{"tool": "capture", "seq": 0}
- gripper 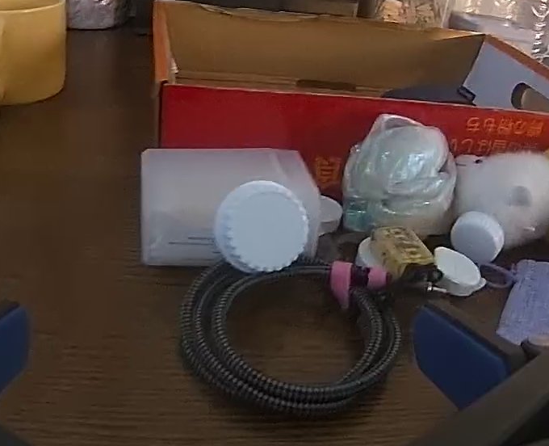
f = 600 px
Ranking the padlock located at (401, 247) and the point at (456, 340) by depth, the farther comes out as the padlock located at (401, 247).
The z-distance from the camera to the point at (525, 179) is 32 cm.
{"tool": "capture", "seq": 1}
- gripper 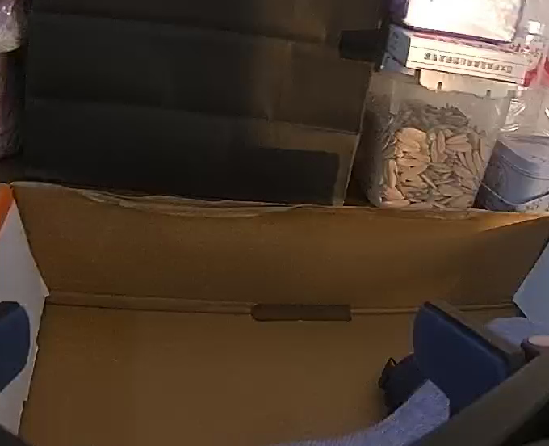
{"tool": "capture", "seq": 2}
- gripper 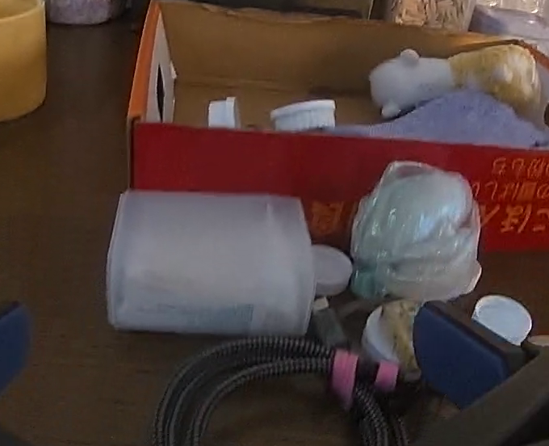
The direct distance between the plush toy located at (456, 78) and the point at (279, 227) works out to 26 cm.
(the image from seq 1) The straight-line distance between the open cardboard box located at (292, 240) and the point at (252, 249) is 2 cm.
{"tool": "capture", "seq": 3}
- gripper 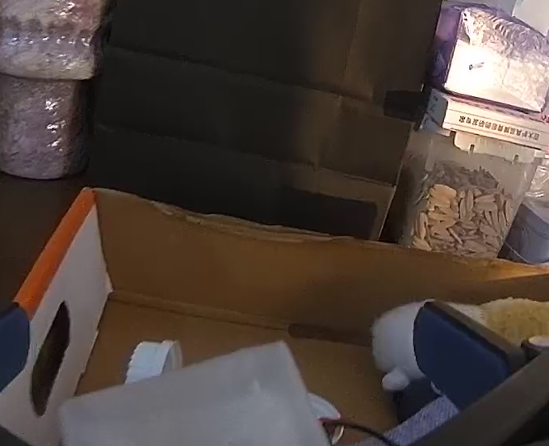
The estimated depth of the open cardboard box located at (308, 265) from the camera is 36 cm.
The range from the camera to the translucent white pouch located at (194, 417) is 19 cm.
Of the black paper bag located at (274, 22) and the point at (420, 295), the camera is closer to the point at (420, 295).
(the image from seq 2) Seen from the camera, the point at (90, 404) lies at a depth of 22 cm.
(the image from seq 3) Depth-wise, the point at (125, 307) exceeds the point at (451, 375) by 23 cm.
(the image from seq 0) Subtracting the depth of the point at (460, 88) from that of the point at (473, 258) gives -26 cm.
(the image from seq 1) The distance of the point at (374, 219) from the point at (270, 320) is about 8 cm.
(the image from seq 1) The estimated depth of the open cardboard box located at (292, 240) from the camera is 32 cm.
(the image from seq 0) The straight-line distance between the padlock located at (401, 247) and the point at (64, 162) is 22 cm.
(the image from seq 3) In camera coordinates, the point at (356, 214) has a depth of 51 cm.
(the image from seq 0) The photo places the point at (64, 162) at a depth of 37 cm.
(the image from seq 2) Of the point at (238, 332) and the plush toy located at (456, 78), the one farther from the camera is the plush toy located at (456, 78).
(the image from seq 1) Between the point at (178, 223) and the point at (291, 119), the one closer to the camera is the point at (178, 223).
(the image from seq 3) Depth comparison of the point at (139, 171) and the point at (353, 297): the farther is the point at (139, 171).
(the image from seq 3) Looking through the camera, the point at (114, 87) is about 47 cm away.
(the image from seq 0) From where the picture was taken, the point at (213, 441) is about 21 cm away.
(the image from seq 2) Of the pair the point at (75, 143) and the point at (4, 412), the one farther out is the point at (75, 143).
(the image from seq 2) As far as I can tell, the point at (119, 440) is 21 cm from the camera.
